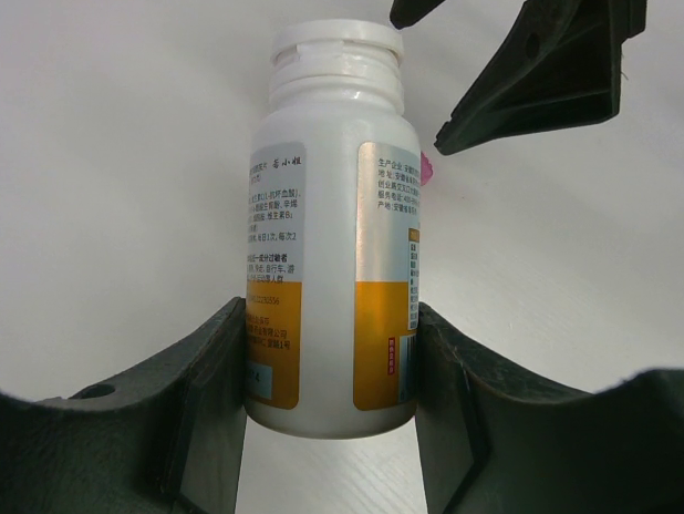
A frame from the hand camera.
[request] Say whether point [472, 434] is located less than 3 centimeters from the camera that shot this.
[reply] No
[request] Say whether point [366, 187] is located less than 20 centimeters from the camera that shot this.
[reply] Yes
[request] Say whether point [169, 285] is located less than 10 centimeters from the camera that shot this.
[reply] No
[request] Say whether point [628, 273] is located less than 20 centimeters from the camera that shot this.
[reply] No
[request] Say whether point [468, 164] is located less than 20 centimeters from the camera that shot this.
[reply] No
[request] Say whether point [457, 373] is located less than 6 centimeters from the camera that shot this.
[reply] No
